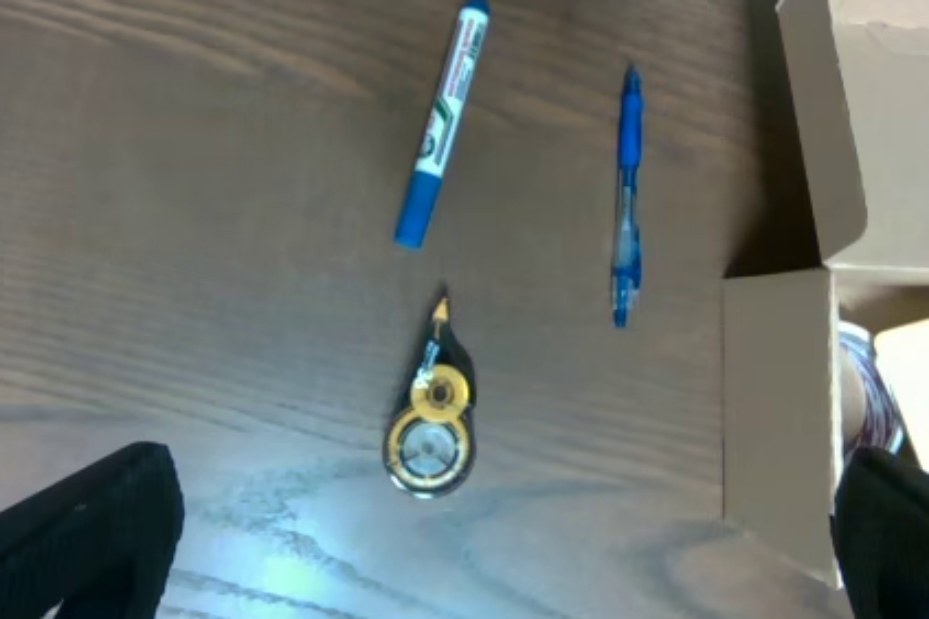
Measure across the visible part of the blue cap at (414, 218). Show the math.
Real size ≈ 3.7 cm
Edge pixels: (407, 244), (428, 174)
Apparent size = √((428 − 407)² + (244 − 174)²) = 73 px
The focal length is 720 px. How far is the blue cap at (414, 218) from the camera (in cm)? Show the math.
Distance from the camera = focal length × real size / apparent size = 720 × 3.7 / 73 = 36.5 cm
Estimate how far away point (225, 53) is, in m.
0.372
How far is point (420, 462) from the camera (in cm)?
35.7
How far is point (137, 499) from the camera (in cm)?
8.6
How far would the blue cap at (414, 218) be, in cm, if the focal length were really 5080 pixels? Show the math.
Distance from the camera = focal length × real size / apparent size = 5080 × 3.7 / 73 = 257.5 cm
